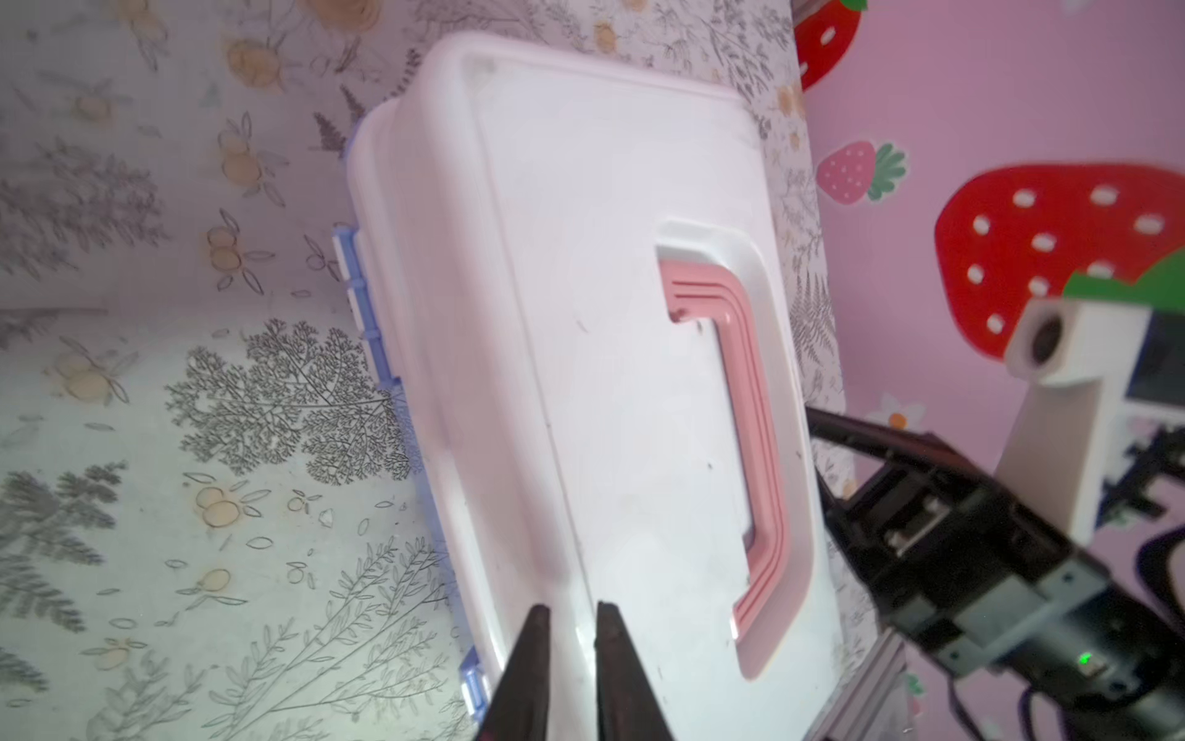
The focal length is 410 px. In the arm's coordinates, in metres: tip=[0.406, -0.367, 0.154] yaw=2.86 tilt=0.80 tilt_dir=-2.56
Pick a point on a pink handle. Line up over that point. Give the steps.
Pink handle: pixel (705, 291)
Spot straight below the gripper: (507, 583)
Error right in the picture ≈ 0.061 m
Error up in the picture ≈ 0.086 m
Picture right, in the arm's axes = (cos(yaw), sin(yaw)) = (cos(2.86), sin(2.86)) = (-0.961, 0.278)
Picture up, in the arm's axes = (-sin(yaw), cos(yaw)) = (-0.278, -0.961)
Move = error right × picture right + error up × picture up = 0.061 × (-0.961, 0.278) + 0.086 × (-0.278, -0.961) = (-0.083, -0.066) m
New position = tip + move = (0.406, -0.367) + (-0.083, -0.066) = (0.323, -0.433) m
Distance to move = √((-0.083)² + (-0.066)²) = 0.106 m
Already lined up (within 0.02 m)? 0.106 ≥ 0.02, so no
